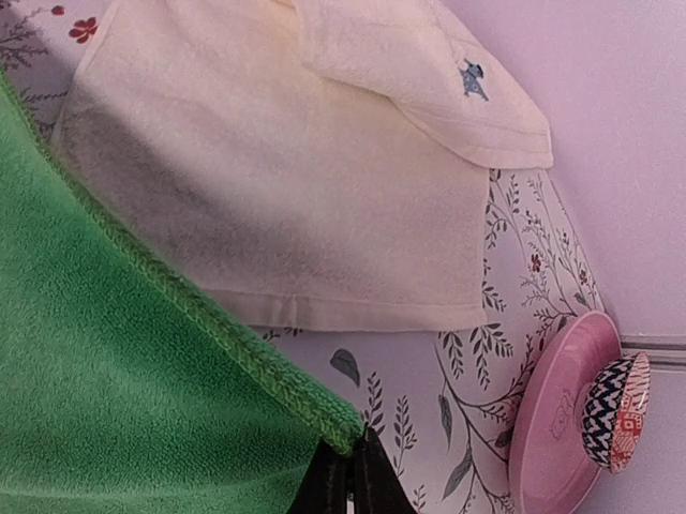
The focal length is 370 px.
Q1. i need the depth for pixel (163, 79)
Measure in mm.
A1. 139 millimetres

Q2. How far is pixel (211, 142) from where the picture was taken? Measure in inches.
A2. 5.9 inches

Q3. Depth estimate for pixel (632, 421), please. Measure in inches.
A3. 10.5 inches

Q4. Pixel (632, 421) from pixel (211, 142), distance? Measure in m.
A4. 0.435 metres

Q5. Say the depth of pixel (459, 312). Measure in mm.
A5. 210 millimetres

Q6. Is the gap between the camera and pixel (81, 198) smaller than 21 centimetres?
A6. yes

